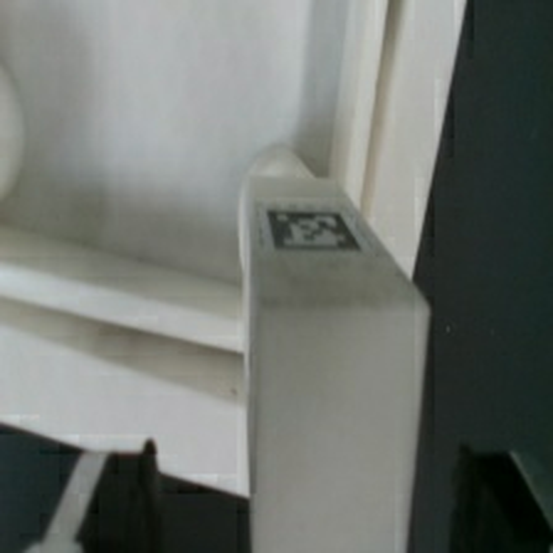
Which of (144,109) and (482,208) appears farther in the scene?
(482,208)

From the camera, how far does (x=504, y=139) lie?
0.175 m

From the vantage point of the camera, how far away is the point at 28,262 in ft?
0.429

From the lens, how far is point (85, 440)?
0.446ft

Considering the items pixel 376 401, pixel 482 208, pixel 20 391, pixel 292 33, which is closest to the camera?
pixel 376 401

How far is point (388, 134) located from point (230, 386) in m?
0.076

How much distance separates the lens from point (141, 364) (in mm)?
136

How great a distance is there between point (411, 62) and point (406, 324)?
0.083 metres

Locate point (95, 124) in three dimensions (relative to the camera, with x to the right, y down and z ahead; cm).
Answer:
(-7.0, -3.2, 14.9)

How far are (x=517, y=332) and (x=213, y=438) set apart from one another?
147 mm

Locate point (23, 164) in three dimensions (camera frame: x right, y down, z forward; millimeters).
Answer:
(-97, -23, 147)

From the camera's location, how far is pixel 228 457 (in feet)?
0.474

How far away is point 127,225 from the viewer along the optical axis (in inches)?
6.06

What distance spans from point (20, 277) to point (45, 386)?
0.022 metres

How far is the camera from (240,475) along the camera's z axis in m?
0.146

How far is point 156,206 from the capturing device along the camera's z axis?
0.508ft

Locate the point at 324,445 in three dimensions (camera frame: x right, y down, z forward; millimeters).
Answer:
(8, 17, 70)

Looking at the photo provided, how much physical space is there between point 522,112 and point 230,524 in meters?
0.169

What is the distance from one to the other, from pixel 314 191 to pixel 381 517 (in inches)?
2.26

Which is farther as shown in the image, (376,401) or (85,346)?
(85,346)

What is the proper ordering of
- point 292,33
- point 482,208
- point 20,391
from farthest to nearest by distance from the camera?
point 482,208 > point 292,33 > point 20,391

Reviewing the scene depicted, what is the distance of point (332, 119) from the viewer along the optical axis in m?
0.160

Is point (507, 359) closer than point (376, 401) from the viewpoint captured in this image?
No
